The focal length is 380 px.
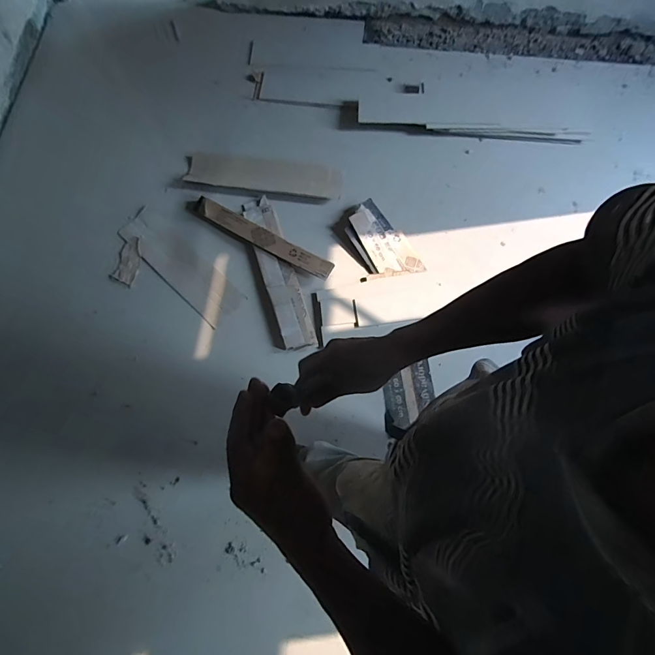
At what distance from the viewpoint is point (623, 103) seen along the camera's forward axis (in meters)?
1.651

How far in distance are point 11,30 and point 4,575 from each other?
2086mm

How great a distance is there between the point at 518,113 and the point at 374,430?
1436 mm

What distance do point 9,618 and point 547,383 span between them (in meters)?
1.668

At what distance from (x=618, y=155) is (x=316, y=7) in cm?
146.2

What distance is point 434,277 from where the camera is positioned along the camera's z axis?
4.655ft

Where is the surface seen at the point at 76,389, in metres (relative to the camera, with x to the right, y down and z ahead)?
(-0.885, 0.217, 1.351)

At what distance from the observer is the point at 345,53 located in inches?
67.19

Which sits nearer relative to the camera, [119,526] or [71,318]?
[119,526]

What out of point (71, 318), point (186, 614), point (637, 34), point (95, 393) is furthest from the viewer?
point (637, 34)

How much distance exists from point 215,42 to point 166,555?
2.075m

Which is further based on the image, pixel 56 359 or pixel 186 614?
pixel 56 359

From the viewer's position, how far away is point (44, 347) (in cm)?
154.6

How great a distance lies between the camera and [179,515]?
1241mm

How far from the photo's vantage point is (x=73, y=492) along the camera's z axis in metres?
1.246

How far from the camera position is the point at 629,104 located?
166.1 cm

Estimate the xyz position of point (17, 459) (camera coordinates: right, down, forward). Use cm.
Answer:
(-105.1, 44.8, 130.2)

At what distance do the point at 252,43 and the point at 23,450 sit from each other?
1849 mm

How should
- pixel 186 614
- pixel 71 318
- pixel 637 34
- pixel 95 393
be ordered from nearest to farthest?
1. pixel 186 614
2. pixel 95 393
3. pixel 71 318
4. pixel 637 34

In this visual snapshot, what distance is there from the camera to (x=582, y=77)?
5.536ft

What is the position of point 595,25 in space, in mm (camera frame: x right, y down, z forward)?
(1214, -1368, 1740)

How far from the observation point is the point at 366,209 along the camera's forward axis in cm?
145.5

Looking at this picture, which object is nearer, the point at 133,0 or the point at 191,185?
the point at 191,185
